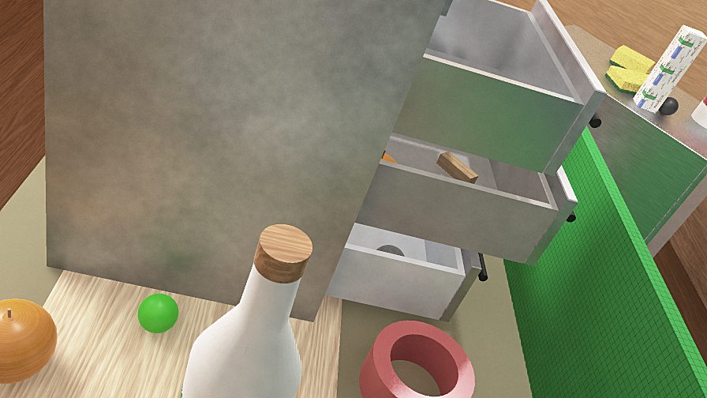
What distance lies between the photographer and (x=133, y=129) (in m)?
0.531

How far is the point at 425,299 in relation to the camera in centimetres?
70.6

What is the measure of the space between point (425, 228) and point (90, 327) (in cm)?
35.3

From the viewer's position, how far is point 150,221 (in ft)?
1.960

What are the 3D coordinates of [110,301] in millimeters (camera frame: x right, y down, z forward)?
(-254, 107, 629)

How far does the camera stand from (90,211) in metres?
0.590

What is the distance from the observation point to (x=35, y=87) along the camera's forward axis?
6.516 ft

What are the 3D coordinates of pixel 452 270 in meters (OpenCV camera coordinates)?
(0.112, 0.081, 0.681)

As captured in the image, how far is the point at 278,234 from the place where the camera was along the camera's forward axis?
0.339 m

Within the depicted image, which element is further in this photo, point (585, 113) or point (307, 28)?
point (585, 113)

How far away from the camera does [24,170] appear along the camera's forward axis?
5.544ft

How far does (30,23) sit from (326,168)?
2177 mm

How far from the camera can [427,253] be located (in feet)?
2.643

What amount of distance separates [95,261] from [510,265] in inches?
28.04

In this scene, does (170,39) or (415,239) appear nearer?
(170,39)

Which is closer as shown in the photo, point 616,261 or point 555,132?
point 555,132

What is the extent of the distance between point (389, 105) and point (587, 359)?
47.8 cm
